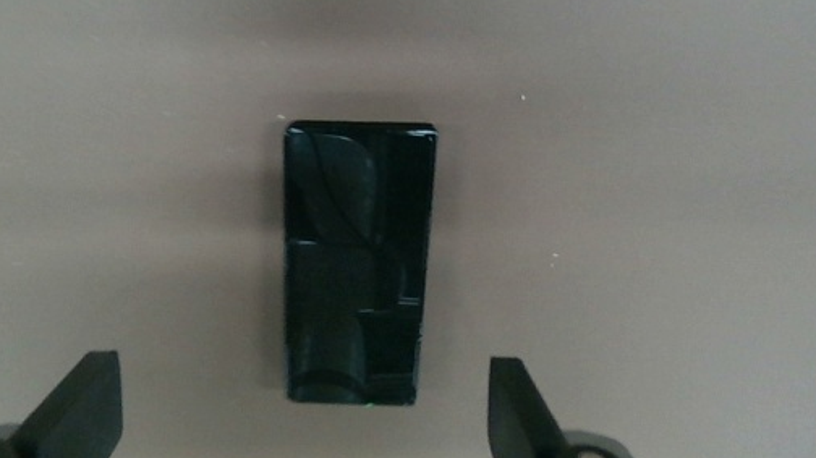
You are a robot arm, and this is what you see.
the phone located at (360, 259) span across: 69 millimetres
